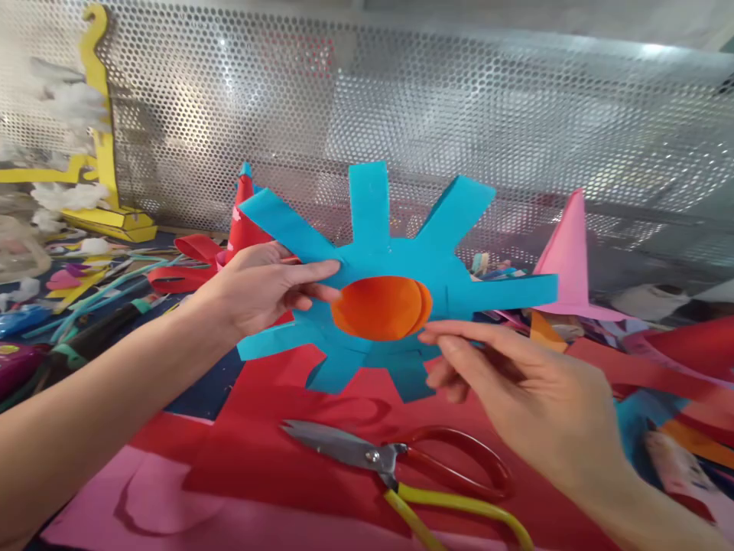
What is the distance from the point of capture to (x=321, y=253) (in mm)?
202

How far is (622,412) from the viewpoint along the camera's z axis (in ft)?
1.20

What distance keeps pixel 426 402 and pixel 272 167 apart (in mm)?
562

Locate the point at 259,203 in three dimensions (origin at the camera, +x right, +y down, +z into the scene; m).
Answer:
(-0.080, -0.071, 0.167)

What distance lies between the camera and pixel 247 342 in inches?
8.67

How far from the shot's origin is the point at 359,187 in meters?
0.19

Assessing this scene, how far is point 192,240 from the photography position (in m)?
0.41

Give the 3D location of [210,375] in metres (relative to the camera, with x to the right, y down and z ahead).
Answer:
(-0.183, 0.156, 0.252)

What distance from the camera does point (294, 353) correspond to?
0.30 m

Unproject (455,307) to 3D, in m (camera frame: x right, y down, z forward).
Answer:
(0.070, 0.035, 0.222)

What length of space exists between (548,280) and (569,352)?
269mm

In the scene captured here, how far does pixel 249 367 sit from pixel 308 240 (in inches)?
8.79

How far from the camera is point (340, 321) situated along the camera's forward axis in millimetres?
251

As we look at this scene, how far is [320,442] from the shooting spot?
0.22 meters

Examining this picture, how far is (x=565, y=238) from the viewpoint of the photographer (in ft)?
1.64
